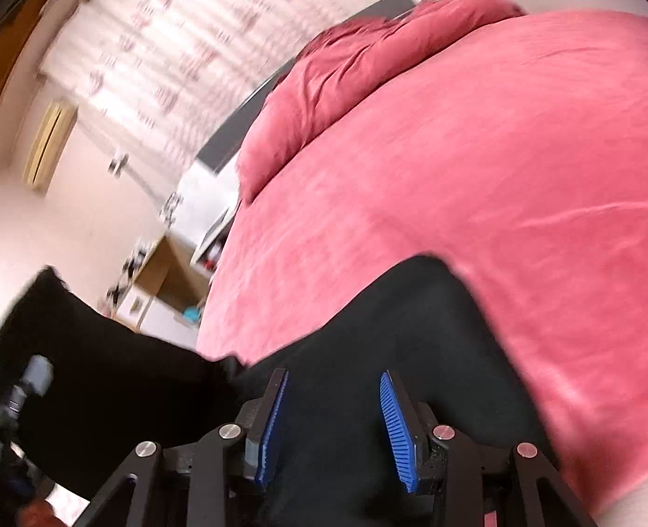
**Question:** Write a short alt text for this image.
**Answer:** Gripper by black cloth in a tilted bedroom view

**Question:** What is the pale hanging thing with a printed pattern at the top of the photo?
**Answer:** It looks like a patterned curtain.

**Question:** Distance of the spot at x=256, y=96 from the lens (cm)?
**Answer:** 161.2

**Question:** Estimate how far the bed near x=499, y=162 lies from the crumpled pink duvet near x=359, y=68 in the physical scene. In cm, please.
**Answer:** 97.7

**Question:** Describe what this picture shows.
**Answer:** A gripper with two blue-padded jaws is in front of black fabric at the edge of a bed with pink bedding. Behind it are a pale wall, a patterned curtain and some low furniture with small items on it. The whole view is tilted.

